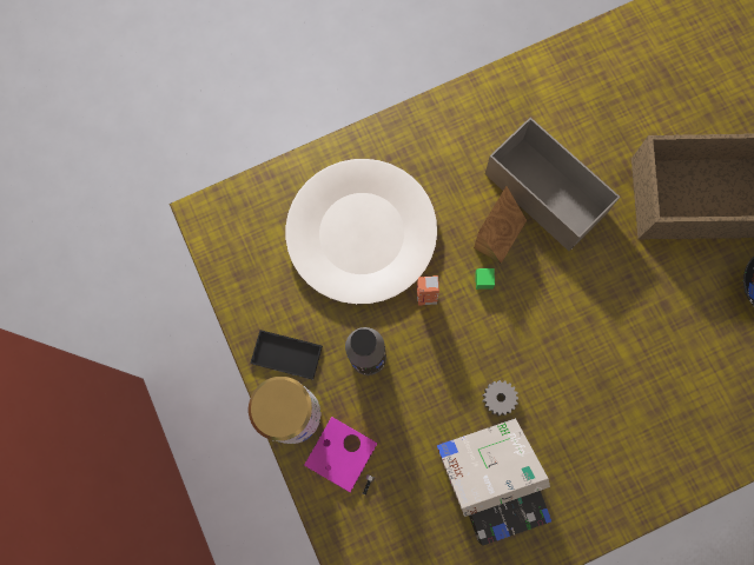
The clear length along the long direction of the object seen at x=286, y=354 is 8.0 cm.
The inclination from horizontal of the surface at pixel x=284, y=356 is 0°.
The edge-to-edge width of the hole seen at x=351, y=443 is 2.2 cm.
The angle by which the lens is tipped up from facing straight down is 13°.
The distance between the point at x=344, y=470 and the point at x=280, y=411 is 13.5 cm.
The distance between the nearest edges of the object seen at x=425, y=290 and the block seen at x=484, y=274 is 5.3 cm.
